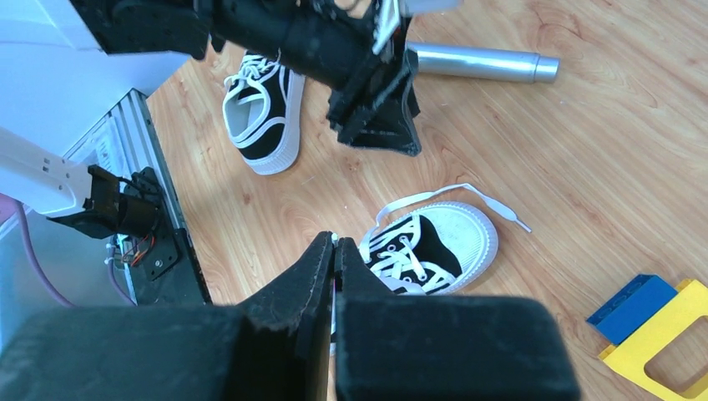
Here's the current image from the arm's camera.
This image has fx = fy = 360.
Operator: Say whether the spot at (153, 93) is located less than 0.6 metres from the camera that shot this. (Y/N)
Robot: N
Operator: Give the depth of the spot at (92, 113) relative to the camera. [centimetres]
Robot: 72.9
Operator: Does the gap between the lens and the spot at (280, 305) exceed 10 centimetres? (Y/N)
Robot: N
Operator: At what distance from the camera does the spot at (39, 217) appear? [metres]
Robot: 0.748
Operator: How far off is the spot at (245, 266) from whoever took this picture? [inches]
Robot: 19.6
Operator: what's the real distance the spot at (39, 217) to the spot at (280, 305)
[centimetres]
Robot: 92.7
